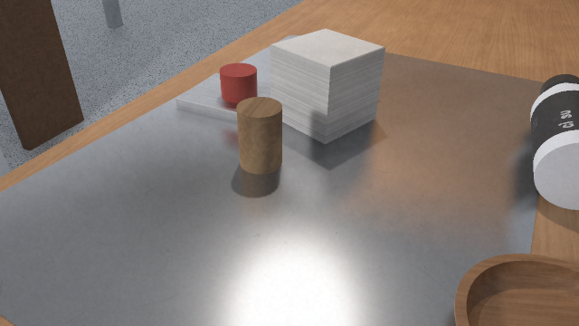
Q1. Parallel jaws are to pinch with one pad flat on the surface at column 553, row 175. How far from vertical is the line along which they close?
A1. About 90 deg

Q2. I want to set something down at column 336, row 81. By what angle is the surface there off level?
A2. About 90 deg

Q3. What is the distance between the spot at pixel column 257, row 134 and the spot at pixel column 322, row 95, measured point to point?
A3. About 5.7cm

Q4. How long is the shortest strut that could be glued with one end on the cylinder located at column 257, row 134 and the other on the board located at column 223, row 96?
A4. About 3.5cm

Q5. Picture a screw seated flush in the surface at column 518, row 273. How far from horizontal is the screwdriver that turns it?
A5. About 39 deg

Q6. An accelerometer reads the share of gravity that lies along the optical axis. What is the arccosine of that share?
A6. About 56 deg

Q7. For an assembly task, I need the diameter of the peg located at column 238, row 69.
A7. About 2.9cm

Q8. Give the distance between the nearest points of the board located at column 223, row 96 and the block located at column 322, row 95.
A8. About 0.5cm

